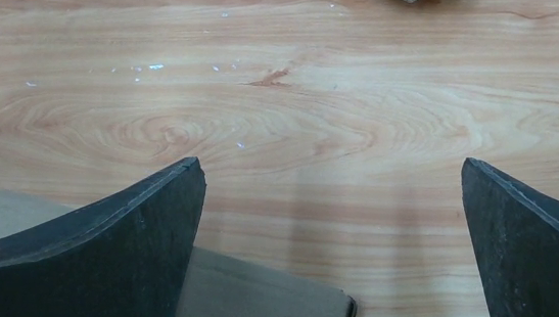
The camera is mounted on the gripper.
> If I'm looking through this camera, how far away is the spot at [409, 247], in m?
Approximately 0.210 meters.
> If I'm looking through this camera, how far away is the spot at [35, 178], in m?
Approximately 0.262 meters.
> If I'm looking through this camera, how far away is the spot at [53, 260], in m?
Approximately 0.079 meters.
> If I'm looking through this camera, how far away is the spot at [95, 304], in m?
Approximately 0.092 meters.
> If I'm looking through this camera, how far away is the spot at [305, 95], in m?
Approximately 0.250 meters.
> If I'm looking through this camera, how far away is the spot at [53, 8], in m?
Approximately 0.309 meters.
